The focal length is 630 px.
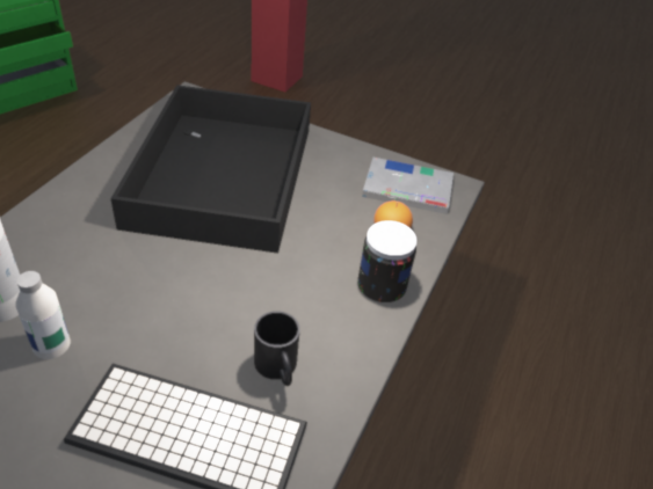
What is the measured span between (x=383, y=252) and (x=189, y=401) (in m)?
0.368

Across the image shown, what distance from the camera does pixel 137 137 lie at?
136.0 centimetres

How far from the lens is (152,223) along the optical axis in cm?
112.6

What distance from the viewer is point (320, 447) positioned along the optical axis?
87.5 centimetres

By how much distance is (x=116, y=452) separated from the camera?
829 millimetres

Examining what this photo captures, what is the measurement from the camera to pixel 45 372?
0.922 metres

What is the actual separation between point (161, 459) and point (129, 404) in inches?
3.85

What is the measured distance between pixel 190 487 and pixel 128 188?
56.7cm

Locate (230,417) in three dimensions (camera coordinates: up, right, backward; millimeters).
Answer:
(-241, -134, -881)

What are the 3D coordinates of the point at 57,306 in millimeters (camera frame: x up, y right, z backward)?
(-89, -385, -898)

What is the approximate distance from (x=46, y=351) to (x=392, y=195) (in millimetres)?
688

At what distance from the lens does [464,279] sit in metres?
2.181

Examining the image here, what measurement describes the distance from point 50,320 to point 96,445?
19.0cm

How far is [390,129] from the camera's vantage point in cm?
281.8

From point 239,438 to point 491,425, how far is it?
1.115m

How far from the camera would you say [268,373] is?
3.082 ft

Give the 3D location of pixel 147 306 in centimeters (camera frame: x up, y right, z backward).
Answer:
(-10.1, -29.1, -102.7)

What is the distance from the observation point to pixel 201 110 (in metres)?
1.415
